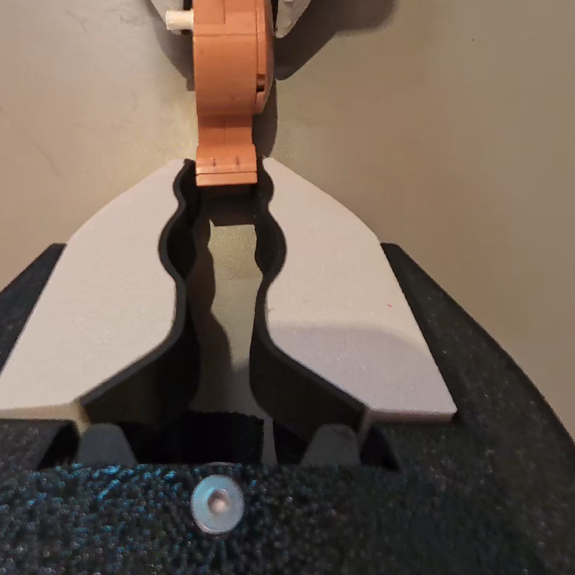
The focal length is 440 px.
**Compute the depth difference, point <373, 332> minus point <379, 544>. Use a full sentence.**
Relative to point <379, 544>, point <373, 332> is further back by 0.026m.

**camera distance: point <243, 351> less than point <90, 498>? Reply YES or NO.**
NO

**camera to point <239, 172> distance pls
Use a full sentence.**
Point <239, 172> lies at roughly 0.112m from the camera.

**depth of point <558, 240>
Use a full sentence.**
The range from the camera to point <558, 240> is 0.154m.

